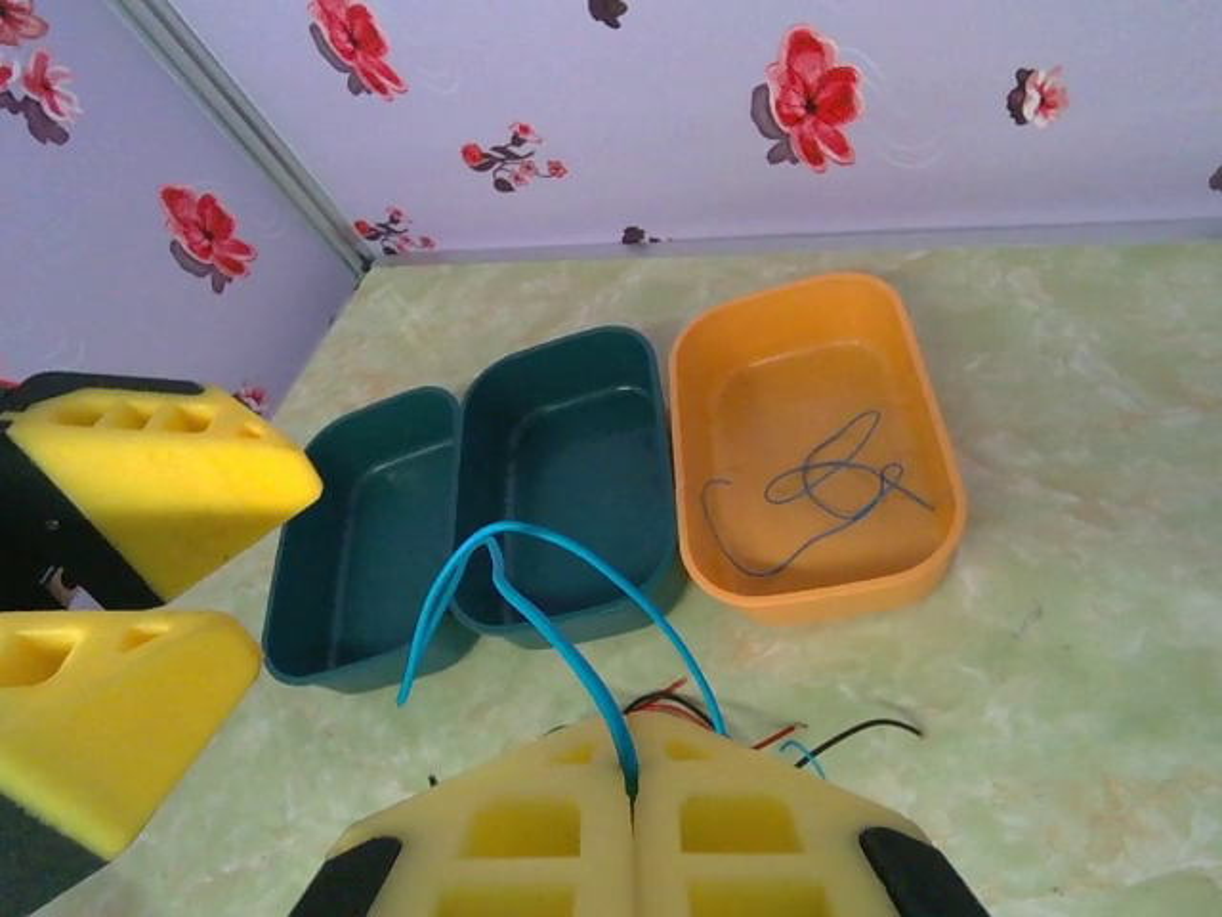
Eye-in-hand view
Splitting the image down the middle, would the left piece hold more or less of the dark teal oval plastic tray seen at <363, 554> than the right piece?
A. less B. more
B. more
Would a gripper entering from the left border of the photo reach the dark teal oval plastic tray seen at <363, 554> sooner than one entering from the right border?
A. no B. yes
B. yes
